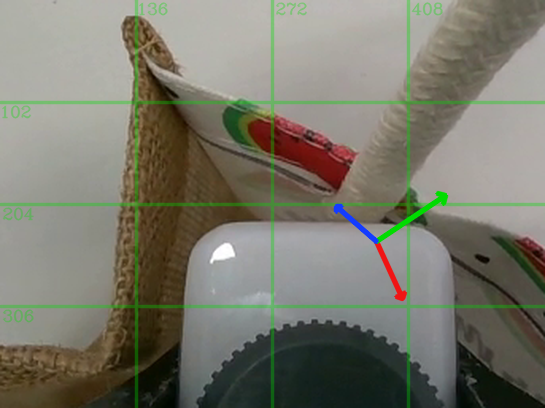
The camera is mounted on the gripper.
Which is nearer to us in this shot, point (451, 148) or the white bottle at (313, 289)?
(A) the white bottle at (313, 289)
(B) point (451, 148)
A
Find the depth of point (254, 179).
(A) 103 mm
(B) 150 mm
B
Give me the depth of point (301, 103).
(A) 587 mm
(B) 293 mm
B
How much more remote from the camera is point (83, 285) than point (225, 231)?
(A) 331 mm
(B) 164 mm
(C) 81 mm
B
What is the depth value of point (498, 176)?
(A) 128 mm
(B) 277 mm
B
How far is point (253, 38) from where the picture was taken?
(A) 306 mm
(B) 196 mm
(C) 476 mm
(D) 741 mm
A
